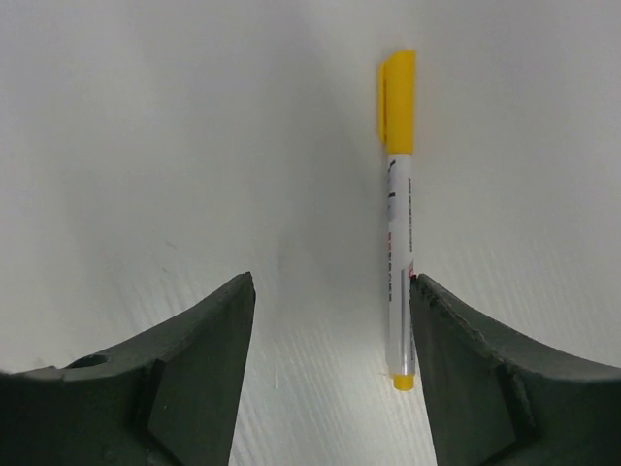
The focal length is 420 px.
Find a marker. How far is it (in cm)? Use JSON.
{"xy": [396, 73], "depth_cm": 17.1}
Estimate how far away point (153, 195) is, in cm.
17.7
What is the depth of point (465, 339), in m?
0.088
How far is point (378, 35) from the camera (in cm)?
17.8
